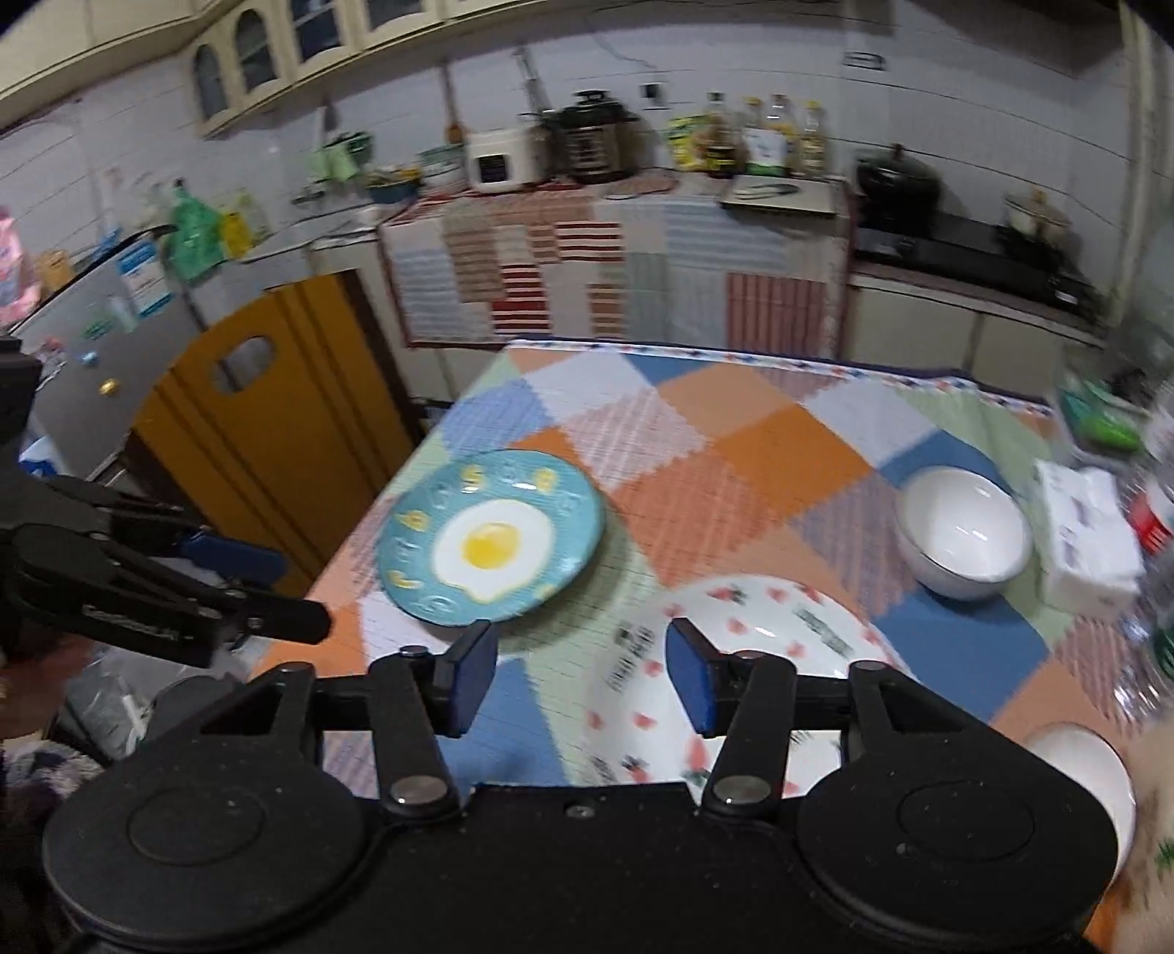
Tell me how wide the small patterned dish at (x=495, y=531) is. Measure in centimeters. My estimate is 19.8 cm.
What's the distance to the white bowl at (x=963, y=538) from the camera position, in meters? It's roughly 0.375 m from the lens.
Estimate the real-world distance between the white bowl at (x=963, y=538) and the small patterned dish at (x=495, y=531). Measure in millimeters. Close to 407 mm.
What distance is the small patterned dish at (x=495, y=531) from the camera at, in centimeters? About 48.8 cm.
